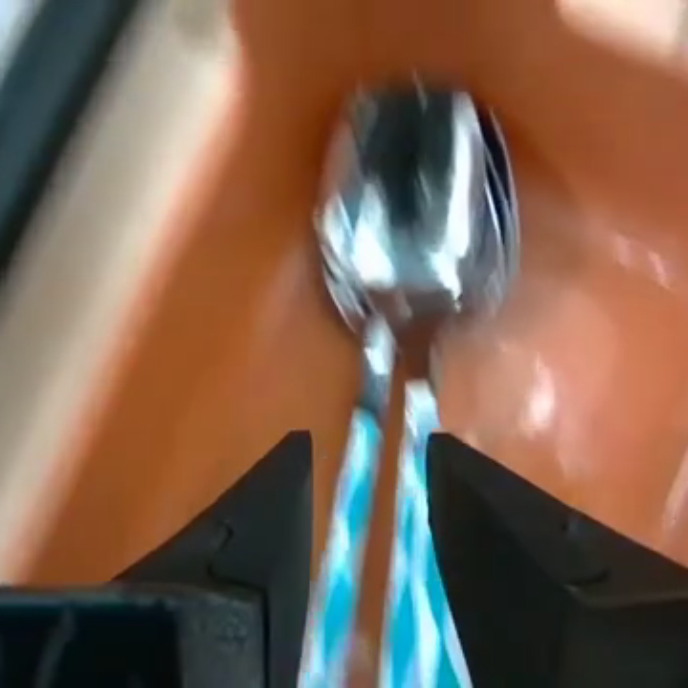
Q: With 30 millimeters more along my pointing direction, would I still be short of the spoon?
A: Yes.
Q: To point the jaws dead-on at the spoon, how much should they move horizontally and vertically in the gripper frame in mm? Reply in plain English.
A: The in-plane displacement between the gripper axis and the spoon amounts to 13 millimeters to the right and 36 millimeters up.
